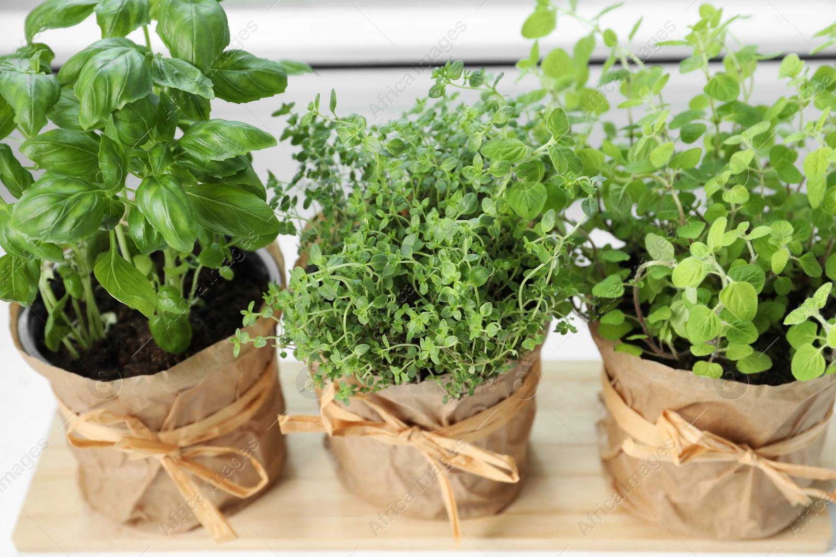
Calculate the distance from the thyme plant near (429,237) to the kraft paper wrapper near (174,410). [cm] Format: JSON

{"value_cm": 15.8}

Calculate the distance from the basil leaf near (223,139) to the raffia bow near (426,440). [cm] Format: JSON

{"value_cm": 18.1}

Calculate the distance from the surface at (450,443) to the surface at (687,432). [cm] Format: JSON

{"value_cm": 11.4}

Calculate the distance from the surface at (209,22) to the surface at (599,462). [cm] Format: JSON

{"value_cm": 32.5}

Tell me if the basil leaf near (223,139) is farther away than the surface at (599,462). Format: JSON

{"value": false}

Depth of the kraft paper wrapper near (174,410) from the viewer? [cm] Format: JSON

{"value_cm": 55.3}

